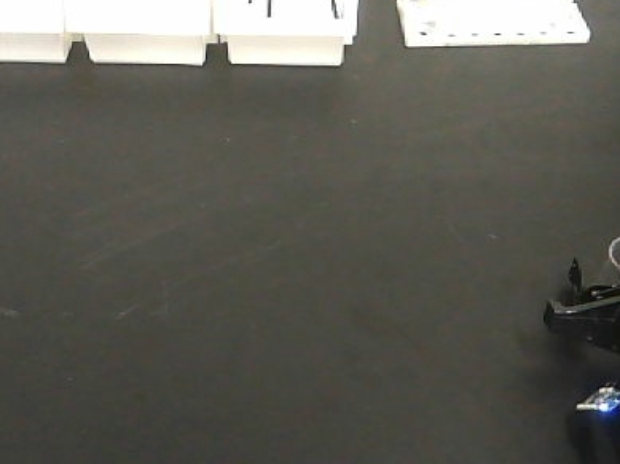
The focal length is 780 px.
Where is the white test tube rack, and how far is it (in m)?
(463, 10), 0.936 m
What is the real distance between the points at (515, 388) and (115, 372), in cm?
31.8
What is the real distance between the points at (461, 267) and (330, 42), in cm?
33.1
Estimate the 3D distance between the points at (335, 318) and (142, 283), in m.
0.173
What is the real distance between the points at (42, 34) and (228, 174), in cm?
28.3
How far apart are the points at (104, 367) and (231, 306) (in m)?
0.119
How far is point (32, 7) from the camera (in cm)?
99.0
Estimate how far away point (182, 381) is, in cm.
62.2
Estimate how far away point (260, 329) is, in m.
0.656
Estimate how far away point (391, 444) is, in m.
0.588
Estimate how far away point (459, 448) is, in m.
0.585
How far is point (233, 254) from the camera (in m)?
0.718
